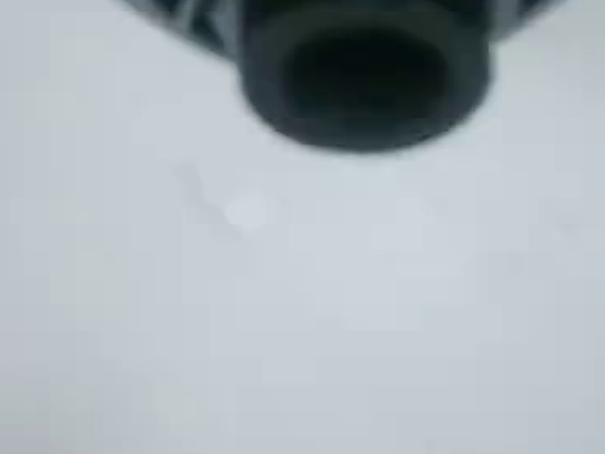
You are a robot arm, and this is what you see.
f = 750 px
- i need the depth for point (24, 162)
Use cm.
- roughly 21.9cm
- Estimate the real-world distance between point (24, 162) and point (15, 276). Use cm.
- roughly 3.6cm
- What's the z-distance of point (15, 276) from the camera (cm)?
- roughly 23.0cm
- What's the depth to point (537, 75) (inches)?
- roughly 8.6in
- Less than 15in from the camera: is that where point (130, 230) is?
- yes
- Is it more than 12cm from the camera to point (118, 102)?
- yes
